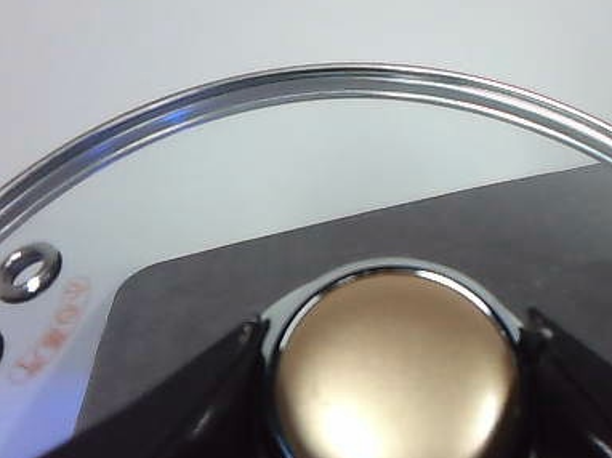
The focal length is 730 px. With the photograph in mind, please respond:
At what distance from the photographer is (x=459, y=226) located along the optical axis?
88.9cm

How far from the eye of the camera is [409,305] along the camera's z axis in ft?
0.371

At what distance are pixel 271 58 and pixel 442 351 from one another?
32.09 inches

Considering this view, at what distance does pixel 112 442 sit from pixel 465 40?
0.861 m

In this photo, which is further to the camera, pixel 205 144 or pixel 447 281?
pixel 205 144

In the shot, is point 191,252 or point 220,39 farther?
point 191,252

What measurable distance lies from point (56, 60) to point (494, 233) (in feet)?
1.818

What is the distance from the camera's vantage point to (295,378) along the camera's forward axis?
0.359 feet

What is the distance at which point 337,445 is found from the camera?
104 millimetres

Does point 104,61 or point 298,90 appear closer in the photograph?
point 298,90

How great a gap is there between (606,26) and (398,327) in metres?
0.891

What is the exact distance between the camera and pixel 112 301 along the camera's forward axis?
854mm

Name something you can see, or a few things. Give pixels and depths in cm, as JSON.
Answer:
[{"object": "lid", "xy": [353, 220], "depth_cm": 96.3}]

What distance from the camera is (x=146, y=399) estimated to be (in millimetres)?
101

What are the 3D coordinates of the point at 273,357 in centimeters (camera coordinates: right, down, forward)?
(-0.5, 1.9, 11.3)

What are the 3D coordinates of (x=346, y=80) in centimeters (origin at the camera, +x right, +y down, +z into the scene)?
(1.3, -4.7, 22.7)

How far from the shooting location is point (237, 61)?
89.1 centimetres

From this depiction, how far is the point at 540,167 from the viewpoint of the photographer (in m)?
0.968
